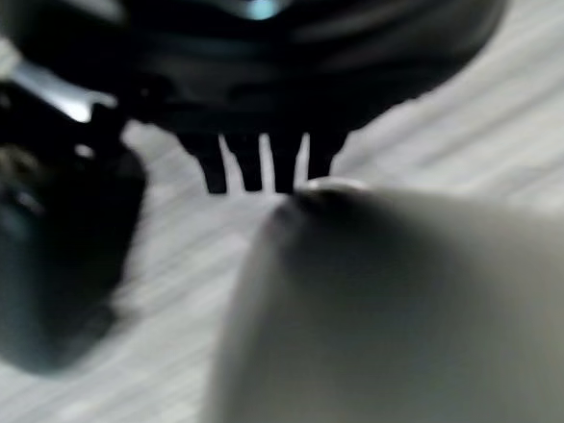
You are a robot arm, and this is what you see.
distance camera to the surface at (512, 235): 10.0 cm.
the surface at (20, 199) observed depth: 6.1 cm.
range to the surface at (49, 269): 6.5 cm.
